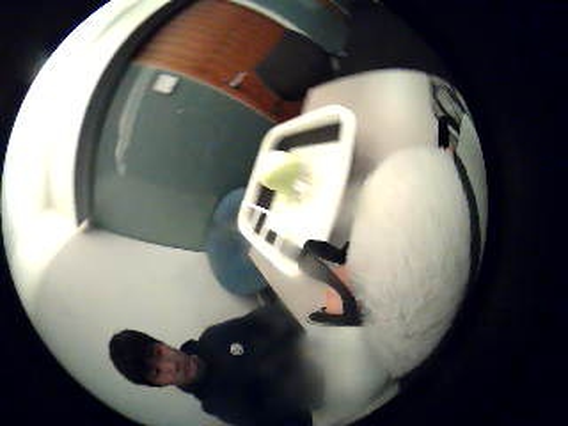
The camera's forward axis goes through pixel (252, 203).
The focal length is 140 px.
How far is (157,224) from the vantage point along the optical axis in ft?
4.306

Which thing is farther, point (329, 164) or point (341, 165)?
point (329, 164)

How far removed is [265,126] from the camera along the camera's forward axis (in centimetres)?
134.2

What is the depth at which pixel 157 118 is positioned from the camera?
3.084ft

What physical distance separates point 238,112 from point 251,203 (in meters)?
1.150

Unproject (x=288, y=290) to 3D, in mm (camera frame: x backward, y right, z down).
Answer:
(-365, 110, 262)

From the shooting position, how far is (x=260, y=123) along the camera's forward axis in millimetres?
1306

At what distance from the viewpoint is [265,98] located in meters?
1.242

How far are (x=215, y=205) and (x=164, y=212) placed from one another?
56.7 cm

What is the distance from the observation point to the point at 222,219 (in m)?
1.318

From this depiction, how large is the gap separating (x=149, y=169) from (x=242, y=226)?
1.206 meters

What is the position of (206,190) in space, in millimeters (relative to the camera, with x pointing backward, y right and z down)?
(-1398, -474, -137)

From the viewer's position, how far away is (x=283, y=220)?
1.391 ft

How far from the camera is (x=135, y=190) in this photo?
3.623 ft

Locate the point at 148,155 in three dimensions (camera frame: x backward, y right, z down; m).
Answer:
(-1.042, -0.965, -0.452)

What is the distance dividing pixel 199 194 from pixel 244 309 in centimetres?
122.9

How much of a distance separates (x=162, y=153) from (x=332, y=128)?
134.4cm

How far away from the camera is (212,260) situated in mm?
1281

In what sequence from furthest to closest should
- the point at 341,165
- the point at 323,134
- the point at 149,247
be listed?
1. the point at 149,247
2. the point at 323,134
3. the point at 341,165

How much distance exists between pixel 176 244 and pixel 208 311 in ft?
2.858

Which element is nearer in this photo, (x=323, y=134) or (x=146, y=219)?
(x=323, y=134)

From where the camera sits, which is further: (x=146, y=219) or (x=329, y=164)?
(x=146, y=219)

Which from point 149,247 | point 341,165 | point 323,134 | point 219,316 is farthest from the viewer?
point 149,247
